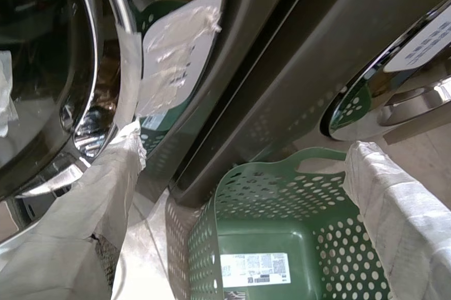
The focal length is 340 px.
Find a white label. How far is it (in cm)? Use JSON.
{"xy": [254, 269], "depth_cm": 78.7}
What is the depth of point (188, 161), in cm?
55.2
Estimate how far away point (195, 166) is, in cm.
54.5
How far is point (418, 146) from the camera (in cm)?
115.1
